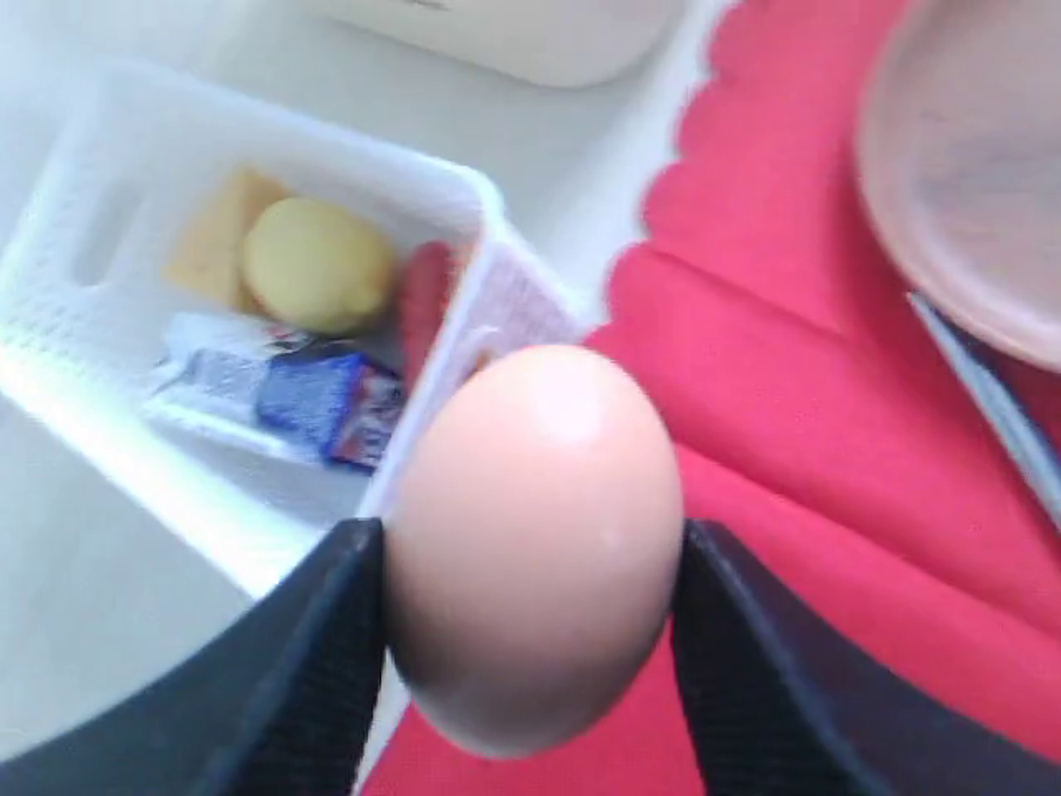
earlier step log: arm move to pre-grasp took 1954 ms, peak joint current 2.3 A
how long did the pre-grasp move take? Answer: The pre-grasp move took 1954 ms.
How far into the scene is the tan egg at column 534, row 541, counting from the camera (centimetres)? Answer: 9.9
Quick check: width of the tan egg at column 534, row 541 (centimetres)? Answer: 3.9
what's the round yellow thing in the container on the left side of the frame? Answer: a lemon
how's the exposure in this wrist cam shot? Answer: bright, washed out toward the left
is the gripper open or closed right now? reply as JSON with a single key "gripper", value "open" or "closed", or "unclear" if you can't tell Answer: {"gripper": "closed"}
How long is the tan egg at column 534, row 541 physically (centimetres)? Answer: 5.5
